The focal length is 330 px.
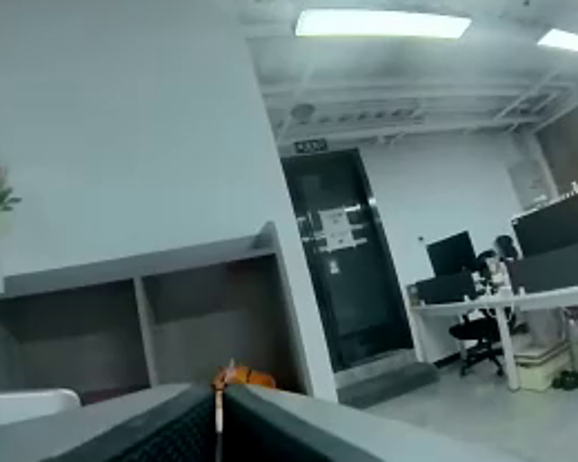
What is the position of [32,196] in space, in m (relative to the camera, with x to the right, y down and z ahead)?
(-0.602, -0.079, 0.649)

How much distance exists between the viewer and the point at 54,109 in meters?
0.711

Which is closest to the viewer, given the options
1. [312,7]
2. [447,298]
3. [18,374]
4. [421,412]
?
[18,374]

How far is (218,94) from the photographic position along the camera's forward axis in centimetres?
82.1

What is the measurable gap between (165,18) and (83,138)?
461mm

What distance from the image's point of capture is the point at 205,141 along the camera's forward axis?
779mm

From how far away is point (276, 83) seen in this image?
2672 millimetres

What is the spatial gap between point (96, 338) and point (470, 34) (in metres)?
3.222

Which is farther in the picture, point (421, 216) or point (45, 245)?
point (421, 216)

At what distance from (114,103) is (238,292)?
1.885ft

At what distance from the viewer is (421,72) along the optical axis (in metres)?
3.070

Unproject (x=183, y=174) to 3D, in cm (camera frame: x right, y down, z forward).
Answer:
(-24.4, -13.3, 74.7)

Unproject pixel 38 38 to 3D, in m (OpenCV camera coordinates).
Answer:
(-0.735, -0.590, 0.749)

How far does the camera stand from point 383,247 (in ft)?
12.821

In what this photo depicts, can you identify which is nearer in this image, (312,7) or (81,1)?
(81,1)

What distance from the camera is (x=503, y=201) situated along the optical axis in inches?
173.09

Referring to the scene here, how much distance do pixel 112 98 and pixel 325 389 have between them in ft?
2.867

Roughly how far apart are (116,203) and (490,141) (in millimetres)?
5277

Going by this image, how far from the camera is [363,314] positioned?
372.4 cm

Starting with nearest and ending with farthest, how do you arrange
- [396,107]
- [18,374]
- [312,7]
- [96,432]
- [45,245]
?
[96,432] < [18,374] < [45,245] < [312,7] < [396,107]

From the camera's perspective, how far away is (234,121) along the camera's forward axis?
0.808 metres

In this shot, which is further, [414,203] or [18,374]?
[414,203]

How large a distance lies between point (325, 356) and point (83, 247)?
588 millimetres
